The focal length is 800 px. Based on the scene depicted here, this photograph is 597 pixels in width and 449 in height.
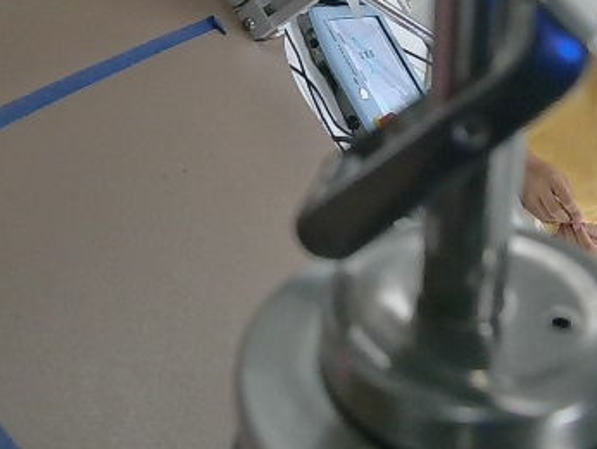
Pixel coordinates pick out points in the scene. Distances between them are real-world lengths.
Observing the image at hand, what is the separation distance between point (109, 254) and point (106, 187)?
1.59 inches

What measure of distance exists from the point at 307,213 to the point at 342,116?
2.608 feet

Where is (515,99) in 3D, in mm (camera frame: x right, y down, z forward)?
(33, -19, 119)

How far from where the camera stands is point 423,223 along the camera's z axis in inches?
5.38

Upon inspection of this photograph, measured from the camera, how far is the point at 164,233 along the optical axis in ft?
1.525

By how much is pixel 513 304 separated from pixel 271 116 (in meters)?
0.485

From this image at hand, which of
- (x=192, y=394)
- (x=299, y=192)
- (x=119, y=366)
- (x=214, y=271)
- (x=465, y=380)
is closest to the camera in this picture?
(x=465, y=380)

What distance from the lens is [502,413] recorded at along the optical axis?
11.8cm

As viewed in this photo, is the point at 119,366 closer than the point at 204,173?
Yes

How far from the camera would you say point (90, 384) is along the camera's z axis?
38.5cm

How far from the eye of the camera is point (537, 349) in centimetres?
12.9

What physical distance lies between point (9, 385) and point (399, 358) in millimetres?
266

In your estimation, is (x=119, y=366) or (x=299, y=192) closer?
(x=119, y=366)

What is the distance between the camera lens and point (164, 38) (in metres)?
0.544

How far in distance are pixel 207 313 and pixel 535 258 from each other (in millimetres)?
332

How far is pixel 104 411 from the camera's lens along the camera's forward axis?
384mm

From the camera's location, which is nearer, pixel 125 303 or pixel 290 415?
pixel 290 415

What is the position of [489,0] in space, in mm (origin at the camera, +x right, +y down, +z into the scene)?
(28, -33, 115)

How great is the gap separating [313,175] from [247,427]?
0.494 metres

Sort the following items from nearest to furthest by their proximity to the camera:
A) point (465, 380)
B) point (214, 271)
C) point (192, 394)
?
point (465, 380) → point (192, 394) → point (214, 271)

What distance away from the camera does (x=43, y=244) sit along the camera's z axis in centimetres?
39.7

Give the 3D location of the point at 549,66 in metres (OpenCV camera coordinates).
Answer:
(0.037, -0.023, 0.115)

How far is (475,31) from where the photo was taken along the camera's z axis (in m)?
0.118
